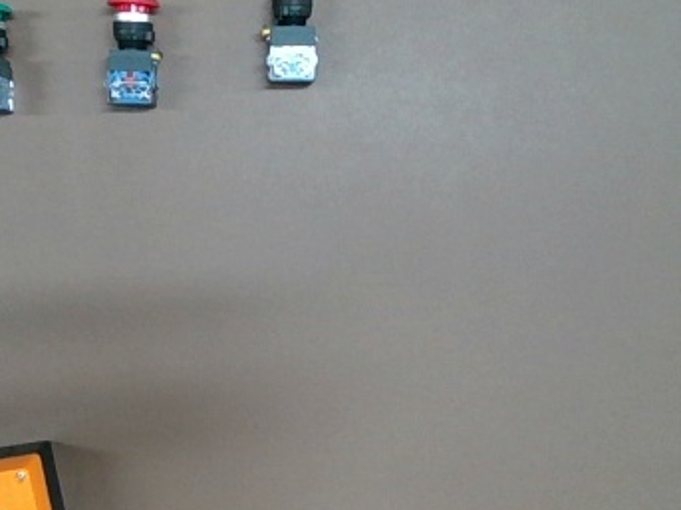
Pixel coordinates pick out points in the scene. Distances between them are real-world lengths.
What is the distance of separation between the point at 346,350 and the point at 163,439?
16.4 centimetres

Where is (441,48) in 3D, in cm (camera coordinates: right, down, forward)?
(7.4, -15.5, 59.6)

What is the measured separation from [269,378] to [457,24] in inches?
12.09

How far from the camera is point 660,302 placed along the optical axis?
63.5 centimetres

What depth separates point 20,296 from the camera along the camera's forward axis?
581mm

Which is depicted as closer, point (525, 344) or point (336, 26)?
point (336, 26)

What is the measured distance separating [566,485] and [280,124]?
370 millimetres

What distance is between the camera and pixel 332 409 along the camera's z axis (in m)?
0.617

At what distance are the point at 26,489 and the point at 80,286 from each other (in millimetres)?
158

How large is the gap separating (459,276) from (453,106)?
13.1cm

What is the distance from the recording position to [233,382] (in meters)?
0.607

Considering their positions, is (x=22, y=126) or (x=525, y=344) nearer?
(x=22, y=126)

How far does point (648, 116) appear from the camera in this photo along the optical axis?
618 mm

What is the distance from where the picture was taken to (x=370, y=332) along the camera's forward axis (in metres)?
0.613

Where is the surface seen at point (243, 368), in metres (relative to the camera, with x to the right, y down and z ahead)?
(-0.078, 0.090, 0.606)

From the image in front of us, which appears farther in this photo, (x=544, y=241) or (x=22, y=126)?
(x=544, y=241)

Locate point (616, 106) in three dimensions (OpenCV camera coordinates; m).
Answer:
(0.206, -0.113, 0.614)

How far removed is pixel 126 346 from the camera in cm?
59.4

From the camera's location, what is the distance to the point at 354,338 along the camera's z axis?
0.613 meters

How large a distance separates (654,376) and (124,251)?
0.431 m

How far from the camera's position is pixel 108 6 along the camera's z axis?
22.28 inches
